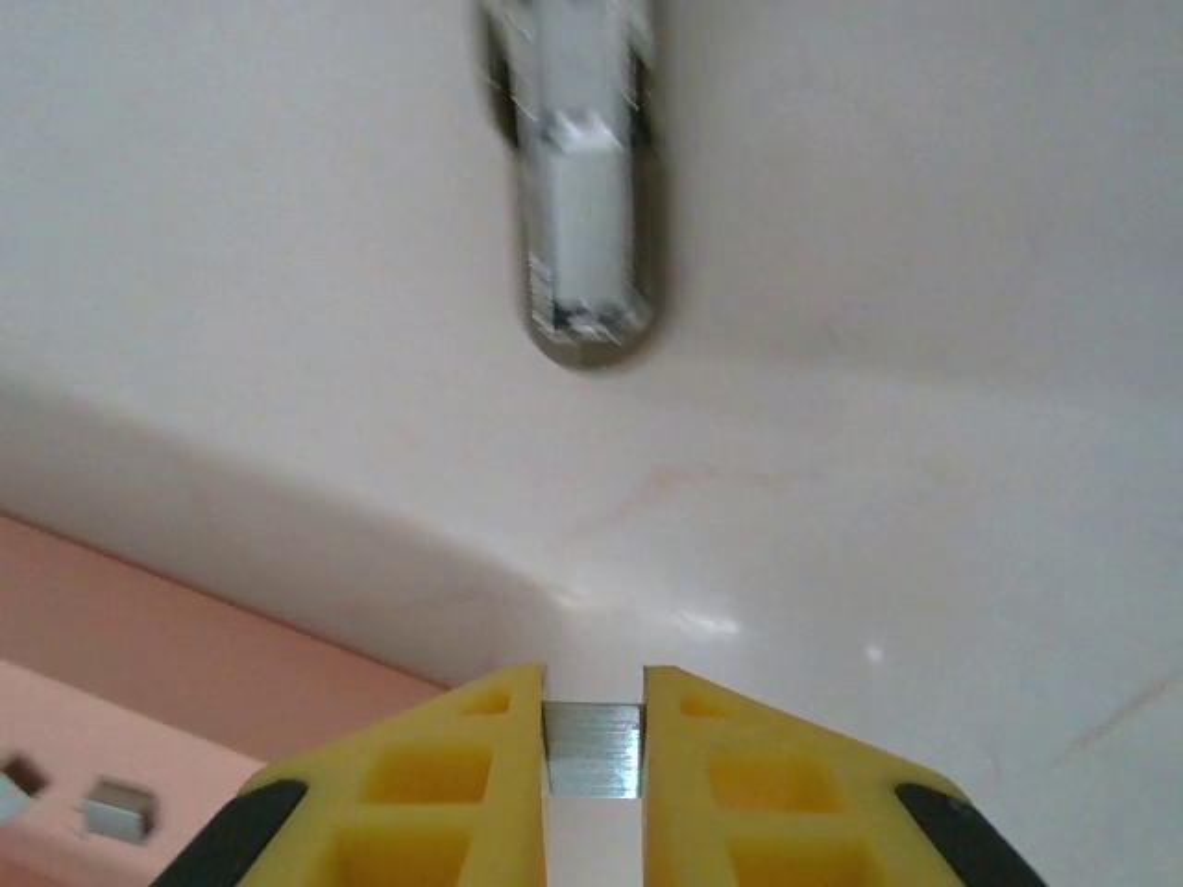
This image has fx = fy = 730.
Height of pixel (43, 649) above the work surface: 4 centimeters
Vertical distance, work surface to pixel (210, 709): 3 centimeters
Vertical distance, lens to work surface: 14 centimeters
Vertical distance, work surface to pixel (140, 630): 2 centimeters
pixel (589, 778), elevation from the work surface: 7 centimeters
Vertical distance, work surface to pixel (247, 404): 0 centimeters
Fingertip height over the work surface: 6 centimeters
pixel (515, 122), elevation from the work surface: 2 centimeters
